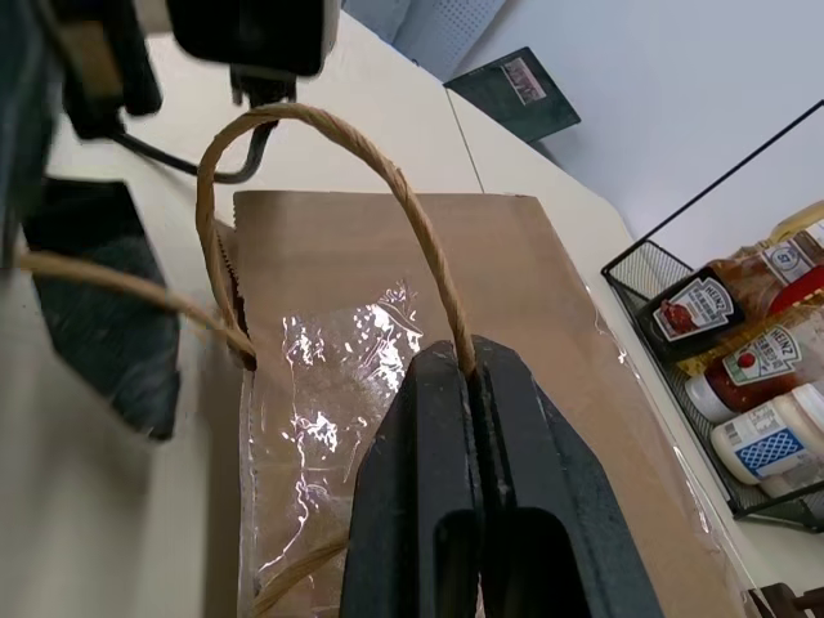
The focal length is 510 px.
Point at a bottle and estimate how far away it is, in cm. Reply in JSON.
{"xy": [767, 440], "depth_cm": 43.7}
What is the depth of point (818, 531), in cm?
50.7
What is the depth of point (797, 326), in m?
0.468
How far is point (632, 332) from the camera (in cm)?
53.7
